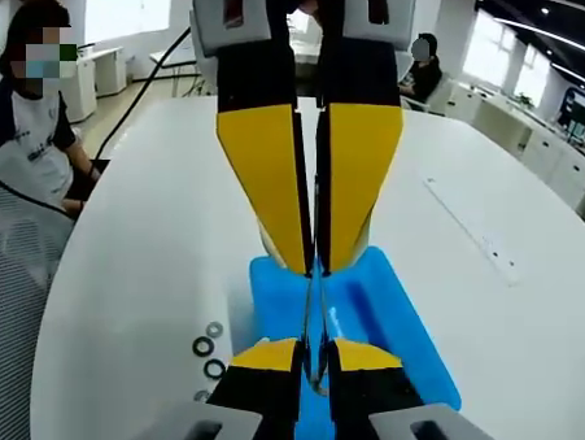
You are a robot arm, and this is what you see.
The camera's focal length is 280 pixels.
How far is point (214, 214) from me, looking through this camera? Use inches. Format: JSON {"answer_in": 13.4}
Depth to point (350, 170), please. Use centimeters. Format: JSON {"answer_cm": 7.0}
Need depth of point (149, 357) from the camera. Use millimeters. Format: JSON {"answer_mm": 191}
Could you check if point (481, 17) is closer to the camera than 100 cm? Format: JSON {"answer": false}
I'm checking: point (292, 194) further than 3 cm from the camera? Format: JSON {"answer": true}
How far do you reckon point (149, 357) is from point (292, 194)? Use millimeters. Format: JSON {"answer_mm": 212}
